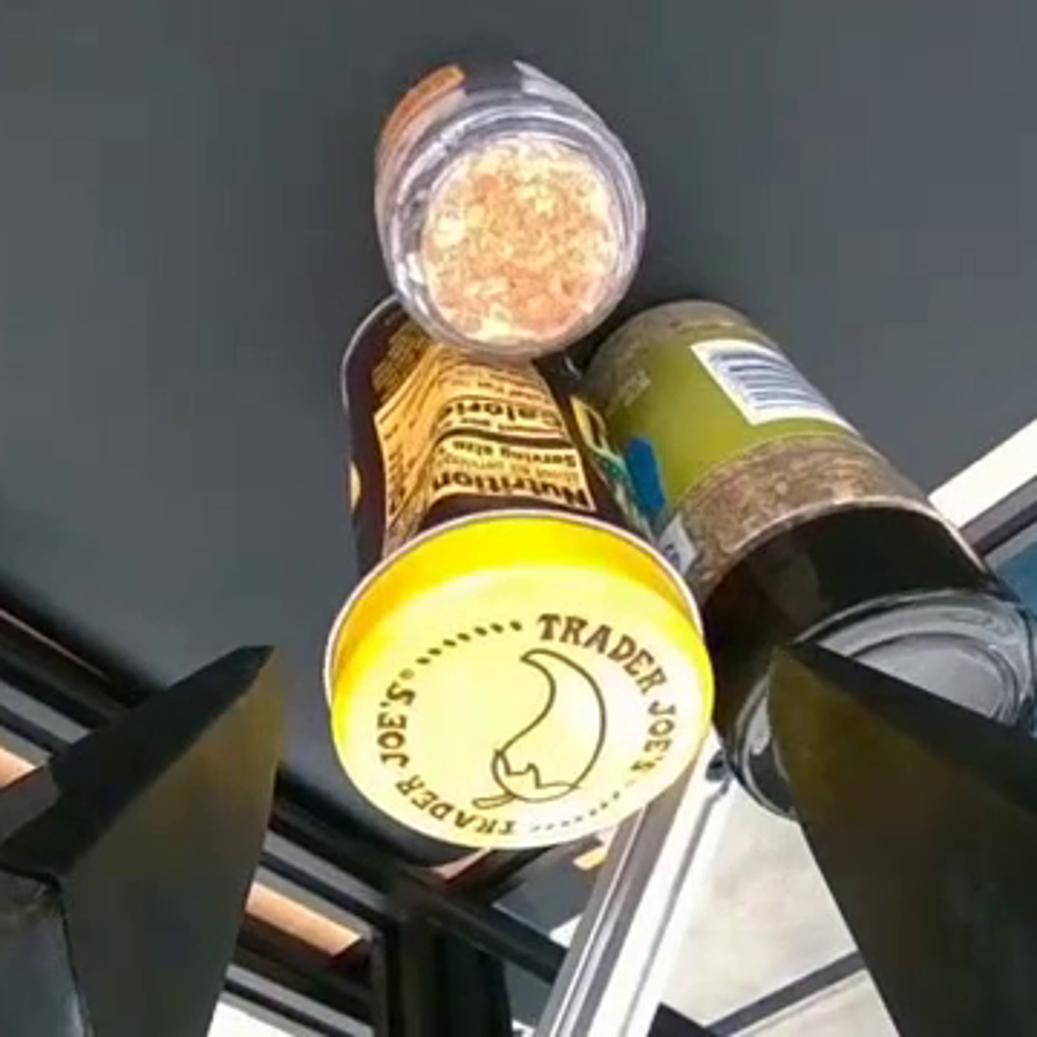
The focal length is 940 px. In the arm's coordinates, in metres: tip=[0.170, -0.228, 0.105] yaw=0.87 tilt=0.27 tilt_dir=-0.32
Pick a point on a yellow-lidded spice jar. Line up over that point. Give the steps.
Yellow-lidded spice jar: at (525, 707)
Spot straight below the gripper: (512, 684)
Offset right in the picture ~ 0.002 m
Offset up in the picture ~ -0.004 m
Picture right, in the arm's axes = (cos(yaw), sin(yaw)) = (cos(0.87), sin(0.87)) = (0.645, 0.764)
Picture up, in the arm's axes = (-sin(yaw), cos(yaw)) = (-0.764, 0.645)
Move = offset right * picture right + offset up * picture up = 0.002 * (0.645, 0.764) + (-0.004) * (-0.764, 0.645) = (0.004, -0.001) m
Goal = tip + move = (0.170, -0.228) + (0.004, -0.001) = (0.174, -0.229) m
Distance to move = sqrt(0.004**2 + (-0.001)**2) = 0.004 m
Lined up before moving (within 0.02 m)? 0.004 < 0.02, so yes
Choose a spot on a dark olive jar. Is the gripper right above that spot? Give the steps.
Dark olive jar: at (799, 505)
Spot straight below the gripper: (512, 684)
Offset right in the picture ~ 0.046 m
Offset up in the picture ~ 0.005 m
Picture right, in the arm's axes = (cos(yaw), sin(yaw)) = (cos(0.87), sin(0.87)) = (0.645, 0.764)
Picture up, in the arm's axes = (-sin(yaw), cos(yaw)) = (-0.764, 0.645)
Move = offset right * picture right + offset up * picture up = 0.046 * (0.645, 0.764) + 0.005 * (-0.764, 0.645) = (0.026, 0.038) m
Goal = tip + move = (0.170, -0.228) + (0.026, 0.038) = (0.196, -0.190) m
Distance to move = sqrt(0.026**2 + 0.038**2) = 0.046 m
Lined up (within 0.02 m)? 0.046 >= 0.02, so no
